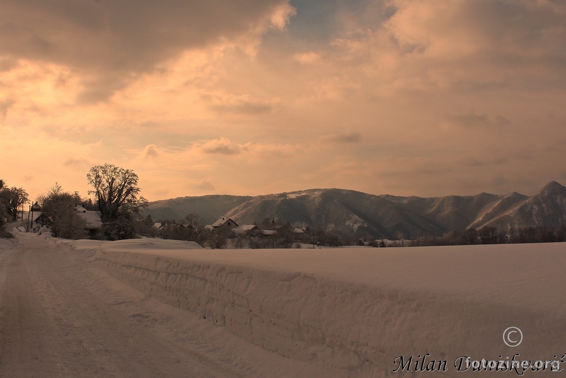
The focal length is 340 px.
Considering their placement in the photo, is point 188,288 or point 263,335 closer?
point 263,335

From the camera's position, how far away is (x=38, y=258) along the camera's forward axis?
22.8 meters

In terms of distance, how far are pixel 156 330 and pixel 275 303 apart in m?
3.25

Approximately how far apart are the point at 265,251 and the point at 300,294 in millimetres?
6269

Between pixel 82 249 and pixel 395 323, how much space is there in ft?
71.0

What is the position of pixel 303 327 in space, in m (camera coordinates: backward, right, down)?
(-5.14, 0.31, 2.06)

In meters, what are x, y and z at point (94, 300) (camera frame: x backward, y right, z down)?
(-9.95, -5.46, 3.21)

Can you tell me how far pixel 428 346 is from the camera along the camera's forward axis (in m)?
3.68

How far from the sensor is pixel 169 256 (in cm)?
998

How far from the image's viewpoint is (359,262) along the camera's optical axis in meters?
6.79

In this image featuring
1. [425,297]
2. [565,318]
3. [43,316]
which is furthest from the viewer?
[43,316]

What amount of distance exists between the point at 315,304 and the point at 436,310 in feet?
6.00

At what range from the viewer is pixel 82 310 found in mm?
8688

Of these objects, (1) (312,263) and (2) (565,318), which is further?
(1) (312,263)

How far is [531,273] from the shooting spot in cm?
476

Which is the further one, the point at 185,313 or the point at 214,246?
the point at 214,246

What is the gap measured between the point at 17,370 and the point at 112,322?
8.79ft

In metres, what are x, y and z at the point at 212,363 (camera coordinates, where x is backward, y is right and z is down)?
(-5.62, -1.14, 2.84)

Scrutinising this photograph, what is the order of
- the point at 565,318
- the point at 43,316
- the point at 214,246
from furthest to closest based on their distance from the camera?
the point at 214,246, the point at 43,316, the point at 565,318

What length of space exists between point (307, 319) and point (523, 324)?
273cm

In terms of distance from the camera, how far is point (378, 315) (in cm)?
430

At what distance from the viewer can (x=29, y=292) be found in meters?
11.0

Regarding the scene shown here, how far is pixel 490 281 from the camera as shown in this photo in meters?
4.41
